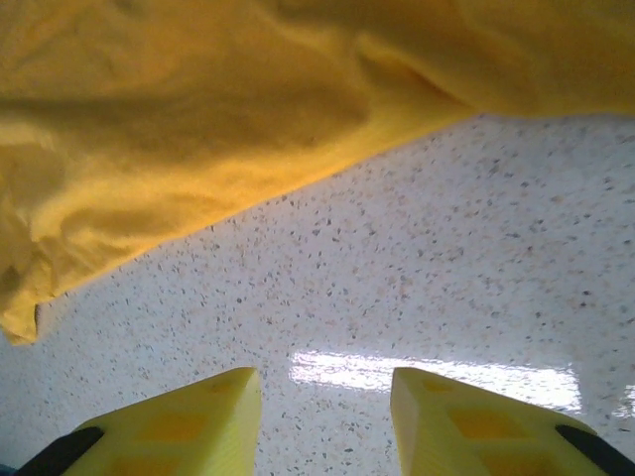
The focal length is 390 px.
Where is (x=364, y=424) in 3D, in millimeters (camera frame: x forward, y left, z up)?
(220, -26, -104)

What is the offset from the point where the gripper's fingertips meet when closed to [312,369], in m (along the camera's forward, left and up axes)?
(0.136, 0.005, -0.040)

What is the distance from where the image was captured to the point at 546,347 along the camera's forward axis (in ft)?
0.568

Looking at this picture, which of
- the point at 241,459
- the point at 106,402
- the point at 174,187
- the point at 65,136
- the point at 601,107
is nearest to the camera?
the point at 241,459

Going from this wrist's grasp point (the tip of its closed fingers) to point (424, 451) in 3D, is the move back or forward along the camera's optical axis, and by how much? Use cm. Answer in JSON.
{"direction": "back", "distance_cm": 2.6}

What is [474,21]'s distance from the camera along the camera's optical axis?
15.1cm

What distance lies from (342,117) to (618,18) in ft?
0.345

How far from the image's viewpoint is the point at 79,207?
27.8cm

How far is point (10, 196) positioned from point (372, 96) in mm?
305

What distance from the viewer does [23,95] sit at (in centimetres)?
28.1

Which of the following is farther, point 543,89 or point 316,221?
point 316,221

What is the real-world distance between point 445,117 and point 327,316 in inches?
4.70

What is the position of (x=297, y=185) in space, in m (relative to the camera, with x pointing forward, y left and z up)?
(0.205, 0.011, 0.029)

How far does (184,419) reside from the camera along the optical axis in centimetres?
7.1

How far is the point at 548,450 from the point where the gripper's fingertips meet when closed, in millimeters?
49

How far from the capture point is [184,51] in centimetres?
21.7

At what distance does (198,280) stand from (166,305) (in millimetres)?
39

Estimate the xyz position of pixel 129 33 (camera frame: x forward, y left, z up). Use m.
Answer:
(0.233, 0.115, 0.127)

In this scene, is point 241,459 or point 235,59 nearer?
point 241,459

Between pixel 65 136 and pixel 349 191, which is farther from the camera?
pixel 65 136

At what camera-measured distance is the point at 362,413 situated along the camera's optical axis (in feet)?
0.718

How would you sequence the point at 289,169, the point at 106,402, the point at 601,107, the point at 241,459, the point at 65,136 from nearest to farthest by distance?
the point at 241,459
the point at 601,107
the point at 289,169
the point at 65,136
the point at 106,402

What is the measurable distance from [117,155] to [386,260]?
0.180 m

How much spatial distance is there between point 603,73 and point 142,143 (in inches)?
9.05

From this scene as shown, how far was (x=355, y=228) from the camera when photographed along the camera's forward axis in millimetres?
202

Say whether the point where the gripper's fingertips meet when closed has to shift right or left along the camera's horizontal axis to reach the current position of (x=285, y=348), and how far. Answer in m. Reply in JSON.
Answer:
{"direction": "left", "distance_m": 0.022}

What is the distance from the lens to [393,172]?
18.9cm
